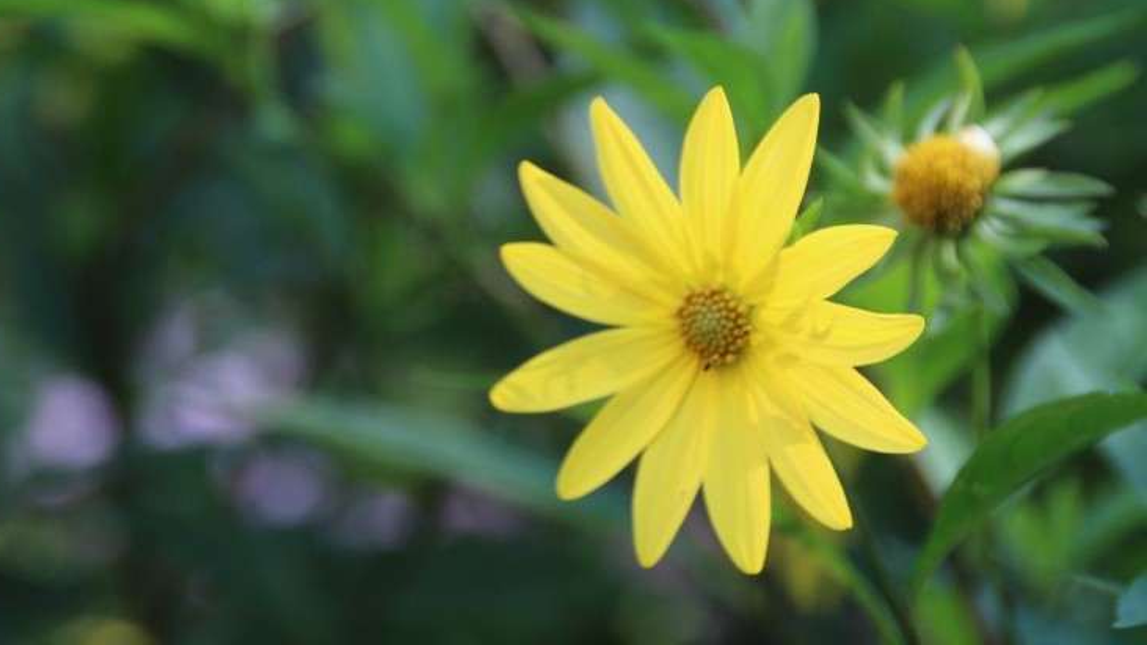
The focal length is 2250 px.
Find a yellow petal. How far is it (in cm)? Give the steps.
Location: (738, 471)
Opposite edges: (727, 368), (747, 573)
Size in pixels = √((747 - 727)² + (573 - 368)²) = 206 px
Physical size ≈ 2.7 cm
Distance = focal length × physical size / size in pixels = 2250 × 2.7 / 206 = 29.5 cm
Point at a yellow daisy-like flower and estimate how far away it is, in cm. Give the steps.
Location: (706, 328)
Opposite edges: (603, 102), (758, 568)
Size in pixels = √((758 - 603)² + (568 - 102)²) = 491 px
Physical size ≈ 6.6 cm
Distance = focal length × physical size / size in pixels = 2250 × 6.6 / 491 = 30.2 cm
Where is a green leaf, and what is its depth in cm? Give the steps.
Location: (443, 455)
Opposite edges: (267, 408), (625, 512)
Size in pixels = √((625 - 267)² + (512 - 408)²) = 373 px
Physical size ≈ 7.0 cm
Distance = focal length × physical size / size in pixels = 2250 × 7.0 / 373 = 42.2 cm
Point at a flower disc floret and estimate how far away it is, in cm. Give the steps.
Location: (946, 181)
Opposite edges: (907, 218), (989, 138)
Size in pixels = √((989 - 907)² + (218 - 138)²) = 115 px
Physical size ≈ 1.6 cm
Distance = focal length × physical size / size in pixels = 2250 × 1.6 / 115 = 31.3 cm
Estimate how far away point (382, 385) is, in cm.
58.2
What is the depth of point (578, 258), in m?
0.309
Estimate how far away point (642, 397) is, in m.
0.312
